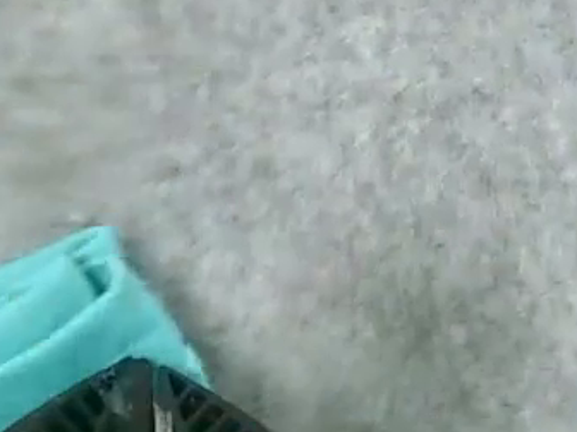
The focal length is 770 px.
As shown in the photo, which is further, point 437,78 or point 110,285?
point 437,78

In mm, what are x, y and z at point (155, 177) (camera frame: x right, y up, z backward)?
(-25, 7, -142)

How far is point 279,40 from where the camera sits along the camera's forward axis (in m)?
0.155

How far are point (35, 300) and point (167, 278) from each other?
27 millimetres

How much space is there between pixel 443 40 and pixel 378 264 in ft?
0.164

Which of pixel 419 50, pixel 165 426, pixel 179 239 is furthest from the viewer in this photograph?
pixel 419 50

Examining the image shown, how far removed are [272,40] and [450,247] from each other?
56 mm

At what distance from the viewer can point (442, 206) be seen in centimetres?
16.4

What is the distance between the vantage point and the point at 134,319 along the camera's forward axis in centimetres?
12.6

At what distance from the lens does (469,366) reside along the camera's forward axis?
0.532ft

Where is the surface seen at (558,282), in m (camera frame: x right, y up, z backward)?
(0.057, -0.014, -0.172)

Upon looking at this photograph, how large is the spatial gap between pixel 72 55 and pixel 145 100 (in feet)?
0.050

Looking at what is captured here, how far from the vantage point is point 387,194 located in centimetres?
16.0

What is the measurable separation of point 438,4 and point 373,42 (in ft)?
0.059

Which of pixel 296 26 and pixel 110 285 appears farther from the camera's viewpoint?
pixel 296 26

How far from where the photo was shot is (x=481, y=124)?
0.170 meters

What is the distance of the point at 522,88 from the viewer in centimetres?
17.5

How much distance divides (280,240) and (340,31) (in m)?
0.044

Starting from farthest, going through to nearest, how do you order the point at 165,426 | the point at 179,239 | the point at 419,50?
1. the point at 419,50
2. the point at 179,239
3. the point at 165,426

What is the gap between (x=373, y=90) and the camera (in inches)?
6.34

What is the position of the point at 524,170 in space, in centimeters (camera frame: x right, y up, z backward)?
(5.0, 0.9, -17.2)

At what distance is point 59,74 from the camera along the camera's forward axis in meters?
0.137

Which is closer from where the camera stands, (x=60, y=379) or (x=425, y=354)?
(x=60, y=379)
